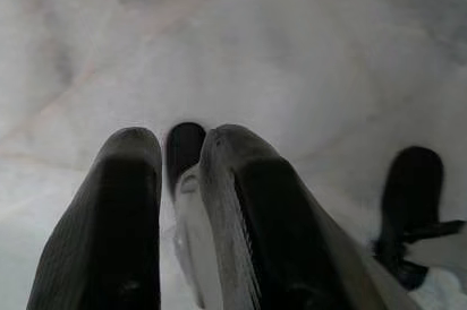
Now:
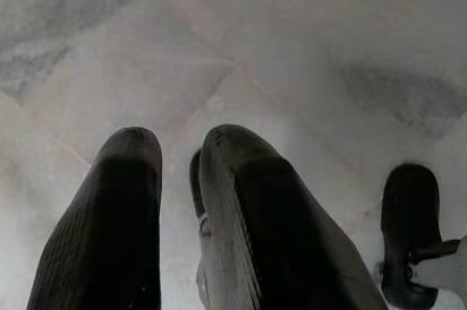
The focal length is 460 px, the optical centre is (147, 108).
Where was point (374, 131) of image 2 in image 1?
[402, 41]
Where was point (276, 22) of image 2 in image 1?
out of view
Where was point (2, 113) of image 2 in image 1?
out of view
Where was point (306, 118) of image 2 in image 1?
[339, 11]
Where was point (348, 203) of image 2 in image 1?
[357, 103]
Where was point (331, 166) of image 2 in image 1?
[350, 64]
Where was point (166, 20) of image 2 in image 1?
out of view
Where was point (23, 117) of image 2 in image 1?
out of view
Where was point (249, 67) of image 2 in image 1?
out of view
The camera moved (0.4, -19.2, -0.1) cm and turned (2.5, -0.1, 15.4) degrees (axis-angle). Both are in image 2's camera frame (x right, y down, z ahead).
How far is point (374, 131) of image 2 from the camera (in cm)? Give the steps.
In image 1: (402, 41)
Lens distortion: small
With the camera's turn undone = (402, 41) rotated by (-2.5, 0.1, -15.4) degrees = (377, -4)
Disparity in y = -4 − 131 = -135 px
Pixels from centre = -4 − 108 = -112 px
Depth = (focal length × move down − pixels from centre × move ahead) / disparity = (460 × (-19.2) − (-112) × (-0.1)) / (-135) = (-8832 − 11.2) / (-135) = -8843.2 / (-135) = 65.5 cm
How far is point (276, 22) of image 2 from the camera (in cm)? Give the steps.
In image 1: out of view, so can't triangulate
Depth by eye ≈ 66.4 cm
